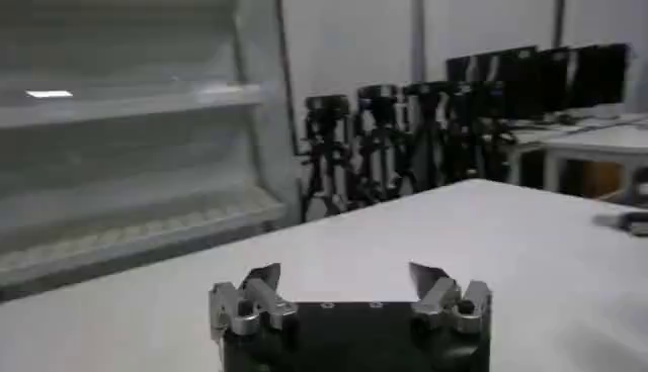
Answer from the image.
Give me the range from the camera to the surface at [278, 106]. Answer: The range from the camera to the surface at [278, 106] is 978 mm.
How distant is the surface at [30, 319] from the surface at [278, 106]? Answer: distance from the surface at [278, 106] to the surface at [30, 319] is roughly 722 mm
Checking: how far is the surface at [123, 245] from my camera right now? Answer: The camera is separated from the surface at [123, 245] by 895 mm.
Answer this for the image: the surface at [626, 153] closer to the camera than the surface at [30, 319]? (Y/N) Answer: N.
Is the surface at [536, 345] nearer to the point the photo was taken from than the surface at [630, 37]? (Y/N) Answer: Y.
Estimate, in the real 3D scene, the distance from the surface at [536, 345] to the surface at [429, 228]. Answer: distance from the surface at [536, 345] to the surface at [429, 228] is roughly 314 mm
